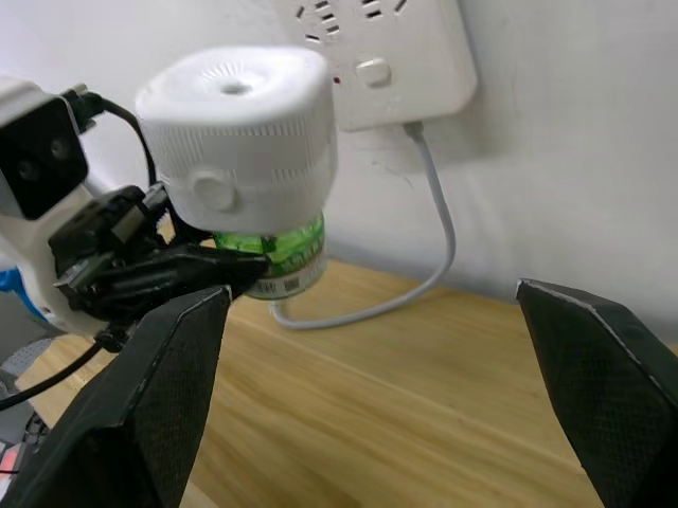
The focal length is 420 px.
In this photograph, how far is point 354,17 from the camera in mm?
196

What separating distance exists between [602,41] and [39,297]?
0.273m

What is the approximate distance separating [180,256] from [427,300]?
24.5cm

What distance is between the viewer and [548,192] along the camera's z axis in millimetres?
259

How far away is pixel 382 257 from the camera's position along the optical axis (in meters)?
0.425

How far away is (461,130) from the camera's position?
10.01 inches

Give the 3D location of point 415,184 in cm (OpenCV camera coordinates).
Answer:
(5.6, -5.1, 31.5)

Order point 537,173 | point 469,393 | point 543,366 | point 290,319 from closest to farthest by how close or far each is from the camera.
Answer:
1. point 543,366
2. point 537,173
3. point 469,393
4. point 290,319

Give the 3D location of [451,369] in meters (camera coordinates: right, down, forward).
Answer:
(0.083, 0.089, 0.309)

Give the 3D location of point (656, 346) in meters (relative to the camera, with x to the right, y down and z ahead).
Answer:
(0.052, 0.016, 0.067)

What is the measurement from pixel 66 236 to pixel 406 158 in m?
0.216

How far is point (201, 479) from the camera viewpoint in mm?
319

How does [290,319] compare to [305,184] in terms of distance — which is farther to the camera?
[290,319]

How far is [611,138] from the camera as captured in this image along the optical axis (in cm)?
21.2

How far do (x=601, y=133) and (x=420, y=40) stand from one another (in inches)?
4.25

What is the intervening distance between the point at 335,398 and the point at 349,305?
89 millimetres

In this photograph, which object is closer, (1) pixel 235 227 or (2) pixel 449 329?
(1) pixel 235 227

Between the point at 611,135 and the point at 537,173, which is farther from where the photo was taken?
the point at 537,173

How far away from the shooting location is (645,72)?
180 millimetres

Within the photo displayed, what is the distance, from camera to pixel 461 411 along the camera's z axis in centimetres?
28.8

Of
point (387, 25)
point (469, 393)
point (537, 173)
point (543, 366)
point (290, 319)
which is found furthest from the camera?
point (290, 319)

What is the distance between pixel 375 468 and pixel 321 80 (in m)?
0.259

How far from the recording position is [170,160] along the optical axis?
0.119 metres
